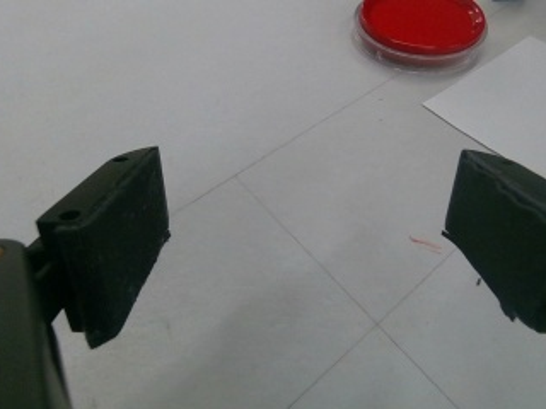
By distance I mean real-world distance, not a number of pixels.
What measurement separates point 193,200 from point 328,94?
98 millimetres

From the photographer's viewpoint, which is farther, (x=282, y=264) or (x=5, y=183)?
(x=5, y=183)

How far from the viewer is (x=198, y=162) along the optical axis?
184mm

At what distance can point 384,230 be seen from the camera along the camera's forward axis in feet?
0.519

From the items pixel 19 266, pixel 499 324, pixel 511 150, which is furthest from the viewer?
pixel 511 150

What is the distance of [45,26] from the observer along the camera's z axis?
0.847 ft

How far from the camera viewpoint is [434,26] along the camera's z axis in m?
0.221

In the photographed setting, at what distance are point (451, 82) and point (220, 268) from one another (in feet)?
0.551

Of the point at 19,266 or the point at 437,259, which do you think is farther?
the point at 437,259

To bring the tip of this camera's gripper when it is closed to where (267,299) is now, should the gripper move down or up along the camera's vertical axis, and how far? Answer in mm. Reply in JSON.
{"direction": "down", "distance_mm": 41}

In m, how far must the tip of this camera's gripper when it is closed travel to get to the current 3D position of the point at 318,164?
0.076

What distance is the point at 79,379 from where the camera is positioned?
0.428ft

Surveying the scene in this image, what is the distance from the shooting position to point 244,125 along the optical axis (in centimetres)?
19.8

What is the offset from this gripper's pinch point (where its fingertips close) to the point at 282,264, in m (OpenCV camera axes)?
(-0.004, 0.029, 0.044)

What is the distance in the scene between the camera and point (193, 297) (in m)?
0.146

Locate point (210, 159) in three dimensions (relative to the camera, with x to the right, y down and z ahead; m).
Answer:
(-0.031, -0.022, 0.185)

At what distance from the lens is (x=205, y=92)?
0.701ft

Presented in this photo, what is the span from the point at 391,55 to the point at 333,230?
0.122 metres

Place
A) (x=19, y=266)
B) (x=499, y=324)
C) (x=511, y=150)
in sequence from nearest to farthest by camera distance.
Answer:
(x=19, y=266) < (x=499, y=324) < (x=511, y=150)

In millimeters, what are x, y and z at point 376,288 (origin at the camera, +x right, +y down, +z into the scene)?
(41, 33, 144)

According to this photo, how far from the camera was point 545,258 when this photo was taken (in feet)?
0.226

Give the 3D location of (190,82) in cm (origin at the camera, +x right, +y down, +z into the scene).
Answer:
(-4.9, -7.2, 21.9)

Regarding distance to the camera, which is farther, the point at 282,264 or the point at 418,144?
the point at 418,144

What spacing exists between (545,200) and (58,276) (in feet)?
0.316

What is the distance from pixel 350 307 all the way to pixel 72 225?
0.341 ft

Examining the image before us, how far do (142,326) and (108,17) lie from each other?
22.6 cm

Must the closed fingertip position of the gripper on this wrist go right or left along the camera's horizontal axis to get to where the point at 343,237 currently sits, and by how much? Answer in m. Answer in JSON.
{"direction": "right", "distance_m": 0.022}
